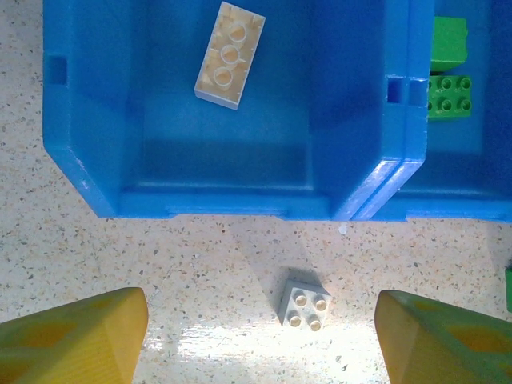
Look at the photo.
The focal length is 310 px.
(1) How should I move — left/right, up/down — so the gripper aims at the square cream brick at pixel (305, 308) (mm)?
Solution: Right: 34 mm, down: 112 mm
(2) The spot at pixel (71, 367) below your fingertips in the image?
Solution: Yes
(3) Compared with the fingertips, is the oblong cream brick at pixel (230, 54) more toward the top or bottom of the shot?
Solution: Top
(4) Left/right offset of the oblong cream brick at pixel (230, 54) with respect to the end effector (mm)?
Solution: Left: 22 mm
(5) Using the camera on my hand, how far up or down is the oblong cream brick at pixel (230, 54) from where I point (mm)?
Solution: Up: 60 mm
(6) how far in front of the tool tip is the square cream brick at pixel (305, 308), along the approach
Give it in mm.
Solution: 101 mm
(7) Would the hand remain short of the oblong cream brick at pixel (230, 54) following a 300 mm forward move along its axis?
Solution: No
